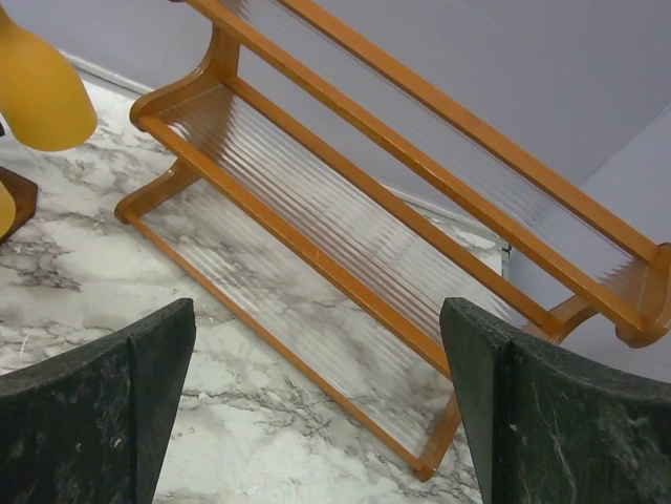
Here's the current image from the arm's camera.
(1) The gripper needs to line up with the marble at 259,436; what side-to-side move does that take? Give it in mm. No need to be exact.
Solution: 78 mm to the left.
(2) Estimate how much forward motion is left before the fingertips draw level with the marble at 259,436. Give it in mm. No need to be exact.
Solution: 53 mm.
